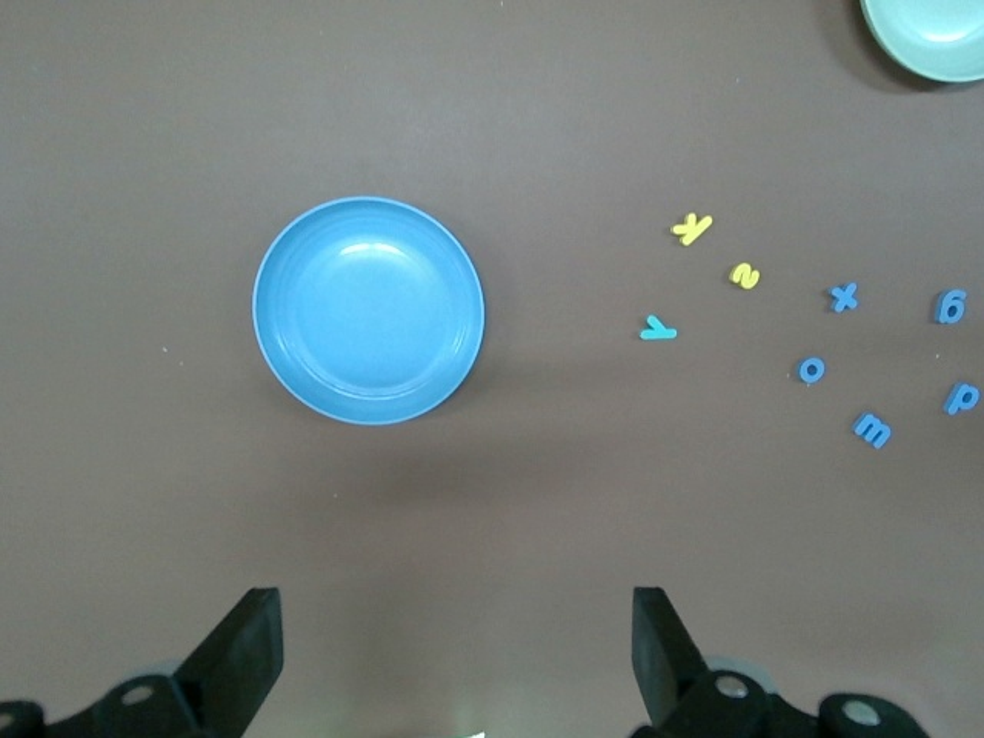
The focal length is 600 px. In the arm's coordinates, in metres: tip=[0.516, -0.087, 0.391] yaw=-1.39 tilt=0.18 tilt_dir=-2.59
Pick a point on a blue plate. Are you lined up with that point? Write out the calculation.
Blue plate: at (366, 292)
Spot straight below the gripper: (456, 337)
Offset right in the picture ≈ -0.077 m
Offset up in the picture ≈ 0.041 m
Picture right, in the arm's axes = (cos(yaw), sin(yaw)) = (cos(-1.39), sin(-1.39)) = (0.180, -0.984)
Picture up, in the arm's axes = (-sin(yaw), cos(yaw)) = (0.984, 0.180)
Move = offset right · picture right + offset up · picture up = -0.077 · (0.180, -0.984) + 0.041 · (0.984, 0.180) = (0.026, 0.083) m
Goal = tip + move = (0.516, -0.087) + (0.026, 0.083) = (0.542, -0.004) m
Length of the move = √(0.026² + 0.083²) = 0.087 m
Lined up (within 0.02 m)? 0.087 ≥ 0.02, so no
